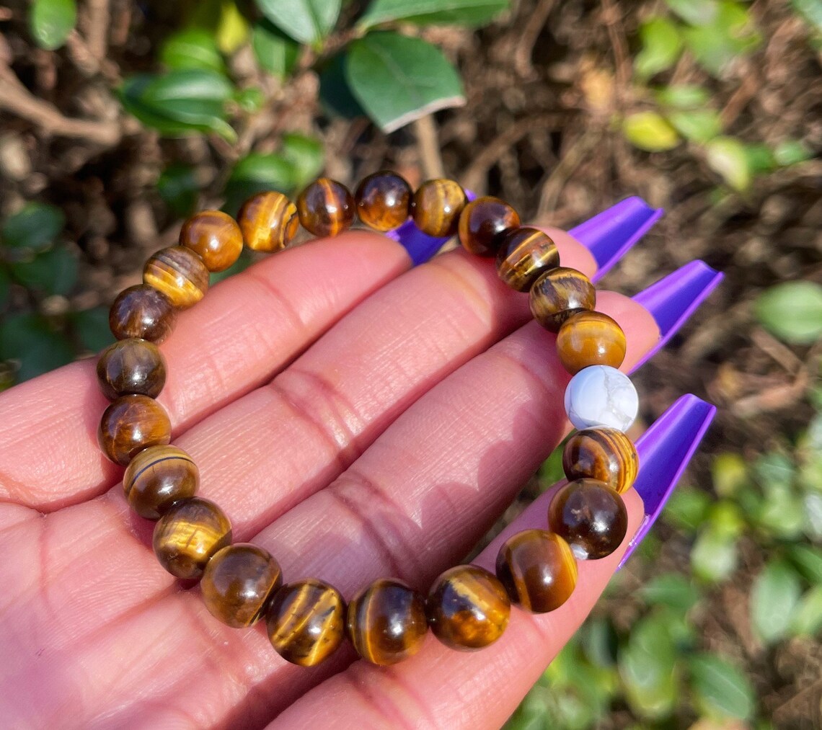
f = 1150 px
Query: How far back from the lens is the beaded bracelet in centimeters?
Result: 11.4 cm
Query: Am I right that the beaded bracelet is wider than 3.2 cm? Write 1 for yes and 0 for no.
Result: 1
Query: Distance of the white howlite bead at (600, 398) from the lens in centimeters?
Result: 12.4 cm
